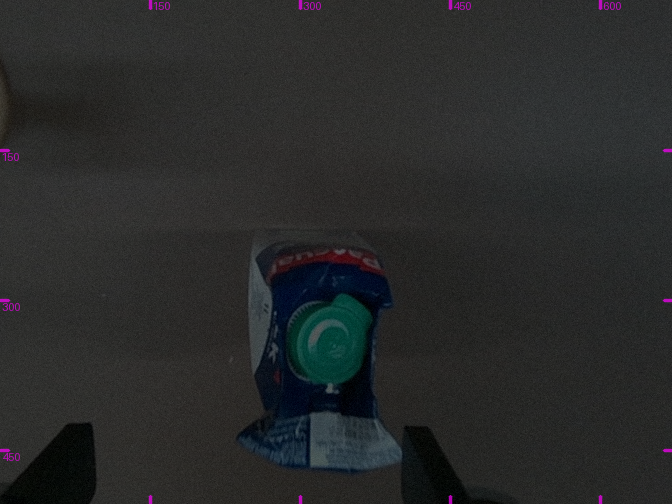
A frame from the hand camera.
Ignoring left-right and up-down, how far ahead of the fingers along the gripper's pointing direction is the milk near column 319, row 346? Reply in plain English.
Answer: Roughly 3.7 centimetres ahead of the tips.
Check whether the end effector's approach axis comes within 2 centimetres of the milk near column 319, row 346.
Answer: no
